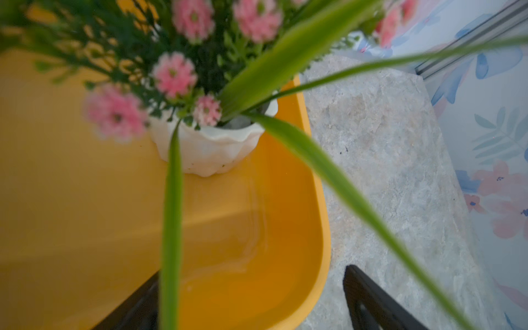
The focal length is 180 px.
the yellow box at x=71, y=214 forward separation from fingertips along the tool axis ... 42mm
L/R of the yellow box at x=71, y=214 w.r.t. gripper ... left
